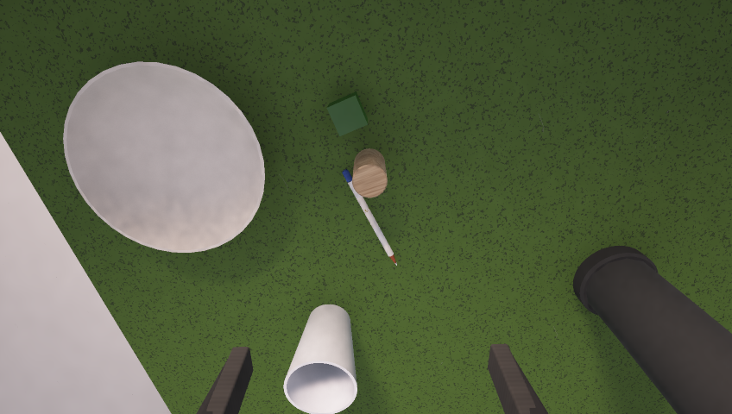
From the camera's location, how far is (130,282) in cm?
48.5

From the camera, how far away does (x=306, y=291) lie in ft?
1.60

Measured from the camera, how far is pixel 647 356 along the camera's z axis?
35.5 cm

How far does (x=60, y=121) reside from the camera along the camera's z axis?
0.41 meters

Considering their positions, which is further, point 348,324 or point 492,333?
point 492,333

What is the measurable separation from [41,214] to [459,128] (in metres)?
1.68

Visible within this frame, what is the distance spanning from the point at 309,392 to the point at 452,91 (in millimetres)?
359

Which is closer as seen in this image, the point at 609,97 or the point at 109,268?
the point at 609,97

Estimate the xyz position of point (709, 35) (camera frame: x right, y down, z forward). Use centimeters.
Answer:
(32.7, -16.3, 37.3)

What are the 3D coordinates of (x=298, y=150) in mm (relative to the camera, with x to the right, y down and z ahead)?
(-72, -60, 419)

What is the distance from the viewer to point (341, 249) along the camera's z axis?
18.32 inches

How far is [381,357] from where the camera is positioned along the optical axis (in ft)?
1.74

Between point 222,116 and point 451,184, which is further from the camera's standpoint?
point 451,184

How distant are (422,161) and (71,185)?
38.8cm

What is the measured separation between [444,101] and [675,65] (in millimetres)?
226

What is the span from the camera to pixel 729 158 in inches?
16.53

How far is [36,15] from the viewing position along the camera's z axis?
0.37 metres
